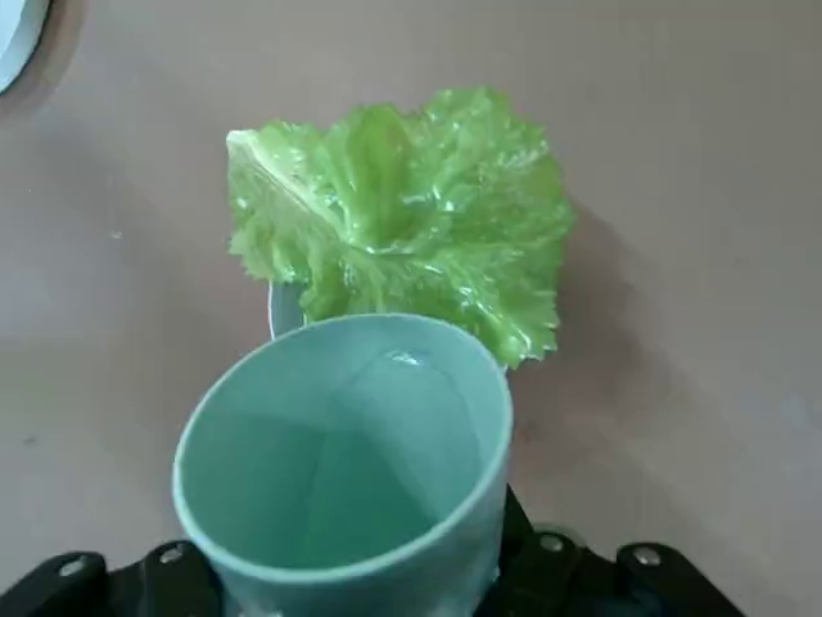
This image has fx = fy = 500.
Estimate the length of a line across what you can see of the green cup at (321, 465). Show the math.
Actual span ≈ 6.9 cm
Edges: (174, 465), (506, 465)
Span in pixels = 506 - 174 = 332 px
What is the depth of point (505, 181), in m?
0.176
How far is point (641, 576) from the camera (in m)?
0.090
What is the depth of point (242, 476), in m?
0.126
